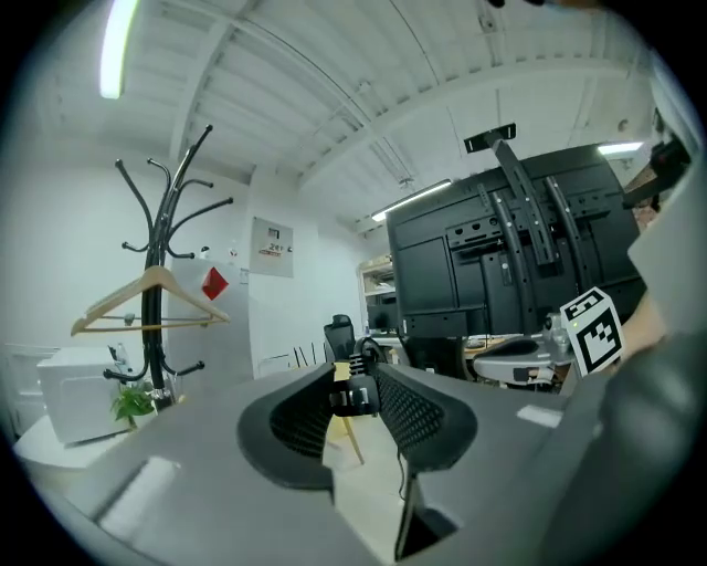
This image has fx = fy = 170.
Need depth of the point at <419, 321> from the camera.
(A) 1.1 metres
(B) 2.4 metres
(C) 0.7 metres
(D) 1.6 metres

C

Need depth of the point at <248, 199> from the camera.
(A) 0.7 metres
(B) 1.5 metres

B

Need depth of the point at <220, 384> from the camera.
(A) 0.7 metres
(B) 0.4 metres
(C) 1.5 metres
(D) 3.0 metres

A

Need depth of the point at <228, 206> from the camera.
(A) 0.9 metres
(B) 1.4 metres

B

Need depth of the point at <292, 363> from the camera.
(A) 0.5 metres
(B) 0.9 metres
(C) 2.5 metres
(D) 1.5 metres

D

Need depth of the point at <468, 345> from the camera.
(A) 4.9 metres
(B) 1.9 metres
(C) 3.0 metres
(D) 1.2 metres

D

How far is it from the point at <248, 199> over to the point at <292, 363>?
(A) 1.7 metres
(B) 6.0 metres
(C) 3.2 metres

A

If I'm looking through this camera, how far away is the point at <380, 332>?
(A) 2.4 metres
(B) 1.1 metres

A

